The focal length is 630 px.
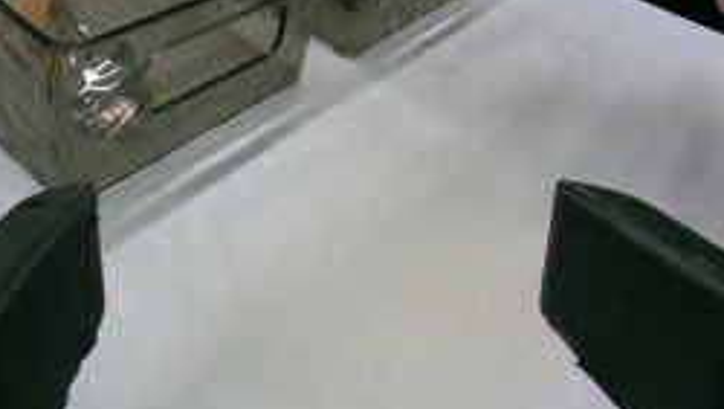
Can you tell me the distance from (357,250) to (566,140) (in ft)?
0.523

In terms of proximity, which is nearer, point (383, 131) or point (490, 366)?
point (490, 366)

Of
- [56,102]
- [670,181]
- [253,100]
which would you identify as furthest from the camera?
[670,181]

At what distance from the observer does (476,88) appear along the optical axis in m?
0.377

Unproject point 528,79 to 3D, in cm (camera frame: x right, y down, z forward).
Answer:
(10.0, -7.7, 39.9)

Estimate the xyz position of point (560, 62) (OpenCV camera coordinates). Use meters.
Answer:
(0.127, -0.093, 0.426)

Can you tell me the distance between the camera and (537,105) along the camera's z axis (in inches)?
14.98

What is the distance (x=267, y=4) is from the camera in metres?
0.260

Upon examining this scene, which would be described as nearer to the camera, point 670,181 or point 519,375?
point 519,375

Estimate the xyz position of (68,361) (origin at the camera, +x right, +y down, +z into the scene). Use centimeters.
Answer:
(-4.0, 2.1, 8.1)

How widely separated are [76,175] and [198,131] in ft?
0.215

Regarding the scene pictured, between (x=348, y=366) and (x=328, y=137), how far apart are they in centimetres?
12.3

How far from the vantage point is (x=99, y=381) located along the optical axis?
195 millimetres

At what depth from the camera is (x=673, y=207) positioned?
34.6cm

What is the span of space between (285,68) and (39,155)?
0.129 metres

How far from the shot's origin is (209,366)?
8.26 inches

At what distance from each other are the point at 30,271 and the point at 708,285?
0.076 m

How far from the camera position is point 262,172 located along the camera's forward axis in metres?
0.281

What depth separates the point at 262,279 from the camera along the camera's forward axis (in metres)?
0.241

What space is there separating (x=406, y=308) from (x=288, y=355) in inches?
2.10

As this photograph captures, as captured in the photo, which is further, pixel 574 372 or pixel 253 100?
pixel 253 100

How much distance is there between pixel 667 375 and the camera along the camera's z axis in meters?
0.082

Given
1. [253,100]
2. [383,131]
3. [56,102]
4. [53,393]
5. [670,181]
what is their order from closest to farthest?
[53,393]
[56,102]
[253,100]
[383,131]
[670,181]
